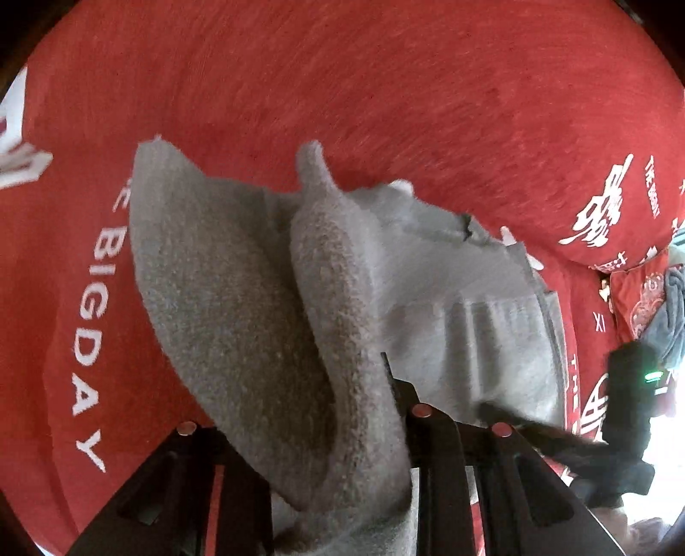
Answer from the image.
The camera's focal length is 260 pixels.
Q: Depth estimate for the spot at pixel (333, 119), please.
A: 0.165 m.
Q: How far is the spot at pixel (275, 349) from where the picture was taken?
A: 0.079 m.
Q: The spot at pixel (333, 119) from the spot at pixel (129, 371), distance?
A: 0.237 m.
